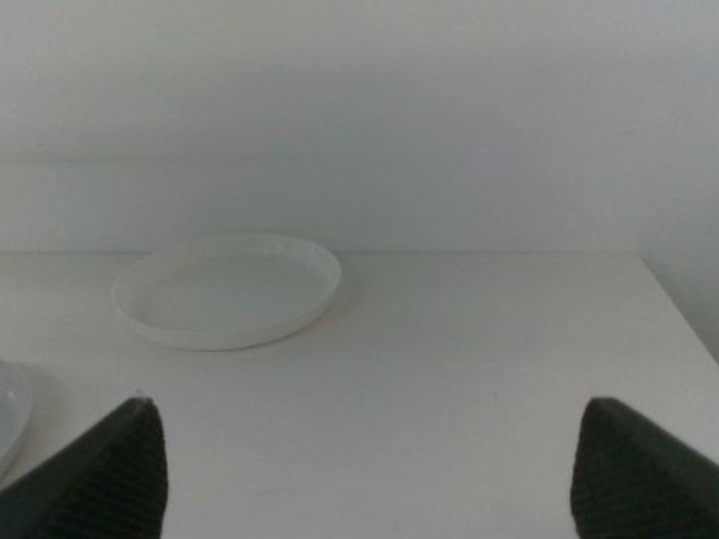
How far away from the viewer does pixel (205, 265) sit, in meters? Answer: ~0.621 meters
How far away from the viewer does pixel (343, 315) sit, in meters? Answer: ~0.539 meters
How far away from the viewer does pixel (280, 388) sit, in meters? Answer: ~0.448 meters
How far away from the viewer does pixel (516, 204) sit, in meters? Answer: ~0.623 meters
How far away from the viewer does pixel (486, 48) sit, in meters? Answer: ~0.568 meters
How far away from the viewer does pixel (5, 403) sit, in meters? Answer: ~0.426 meters
